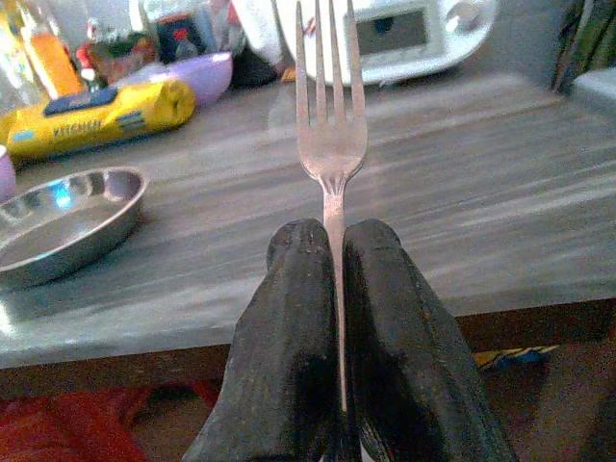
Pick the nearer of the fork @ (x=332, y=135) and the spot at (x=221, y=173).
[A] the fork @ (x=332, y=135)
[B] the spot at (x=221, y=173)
A
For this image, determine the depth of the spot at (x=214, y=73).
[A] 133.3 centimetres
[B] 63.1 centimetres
B
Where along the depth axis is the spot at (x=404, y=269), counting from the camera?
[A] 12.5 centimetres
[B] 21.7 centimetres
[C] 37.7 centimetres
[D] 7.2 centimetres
D
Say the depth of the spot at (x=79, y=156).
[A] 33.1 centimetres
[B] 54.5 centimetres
B
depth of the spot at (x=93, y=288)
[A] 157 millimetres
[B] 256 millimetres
B
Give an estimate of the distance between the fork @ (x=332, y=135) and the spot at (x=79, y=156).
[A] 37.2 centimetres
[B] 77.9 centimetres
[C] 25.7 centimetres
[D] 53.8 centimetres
D
